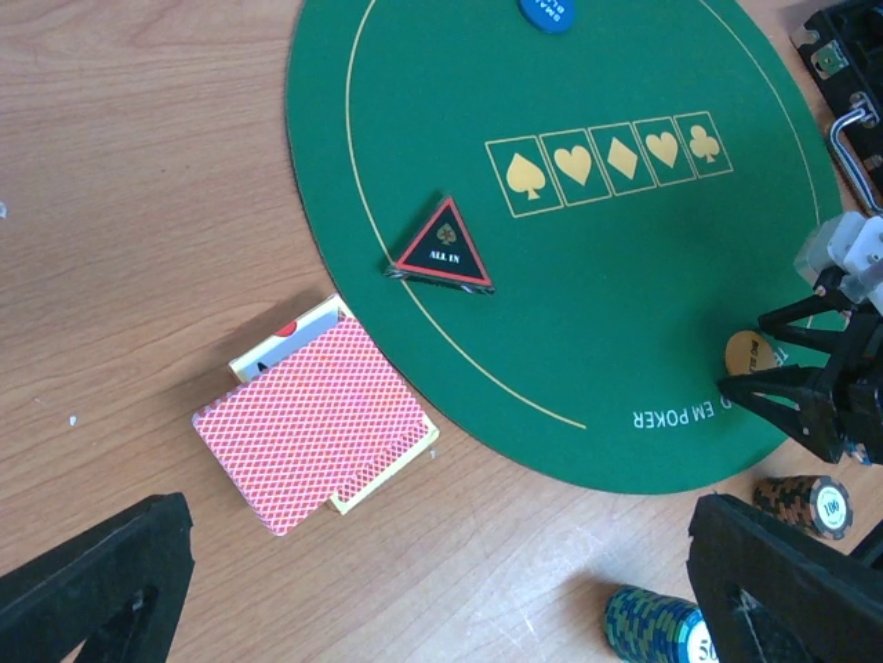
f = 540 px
Please check if the fingers are aligned to the red-backed card deck within 2 in.
no

Robot, how far are your fingertips from the blue small-blind disc in inches?
~16.5 in

How far in front of the end effector tip, along its axis, is the red-backed card deck in inches?
~5.6 in

